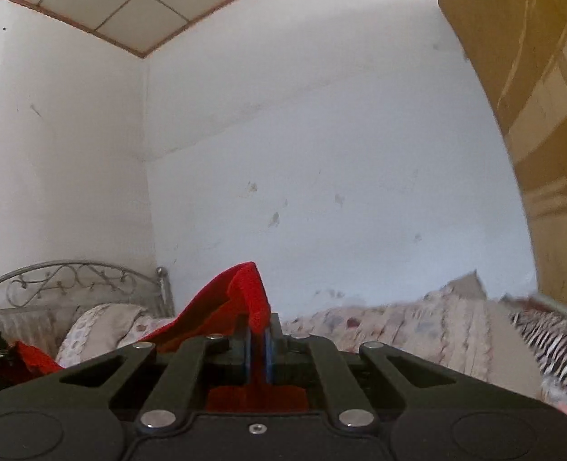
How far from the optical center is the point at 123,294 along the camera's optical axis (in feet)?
6.514

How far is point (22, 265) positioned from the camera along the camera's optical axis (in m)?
1.398

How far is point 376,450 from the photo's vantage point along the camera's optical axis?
0.157 feet

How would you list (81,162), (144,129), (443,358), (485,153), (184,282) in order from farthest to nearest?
1. (144,129)
2. (184,282)
3. (81,162)
4. (485,153)
5. (443,358)

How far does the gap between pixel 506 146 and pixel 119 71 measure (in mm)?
2846

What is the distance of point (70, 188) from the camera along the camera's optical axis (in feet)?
5.934

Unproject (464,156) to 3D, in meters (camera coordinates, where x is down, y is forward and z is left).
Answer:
(-0.396, 1.586, -0.967)

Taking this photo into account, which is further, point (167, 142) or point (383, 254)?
point (167, 142)

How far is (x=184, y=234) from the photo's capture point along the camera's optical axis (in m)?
2.329

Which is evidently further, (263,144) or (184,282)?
(184,282)

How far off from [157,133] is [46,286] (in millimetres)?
1487

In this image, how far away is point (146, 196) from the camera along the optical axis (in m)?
2.441

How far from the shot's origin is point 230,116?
2.199 meters

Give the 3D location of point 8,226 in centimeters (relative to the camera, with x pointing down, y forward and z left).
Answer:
(-3.2, 136.7, 146.2)

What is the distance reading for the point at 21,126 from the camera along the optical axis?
4.981ft

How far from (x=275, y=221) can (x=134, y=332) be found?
1081mm

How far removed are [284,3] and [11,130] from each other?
202.3cm

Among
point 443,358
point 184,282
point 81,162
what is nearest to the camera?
point 443,358

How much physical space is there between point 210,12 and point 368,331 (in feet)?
8.741

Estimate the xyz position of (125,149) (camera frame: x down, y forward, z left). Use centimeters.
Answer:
(-62.7, 231.2, 119.0)

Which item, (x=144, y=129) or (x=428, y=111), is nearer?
(x=428, y=111)

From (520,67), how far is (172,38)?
104.49 inches

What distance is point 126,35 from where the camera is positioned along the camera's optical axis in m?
2.337
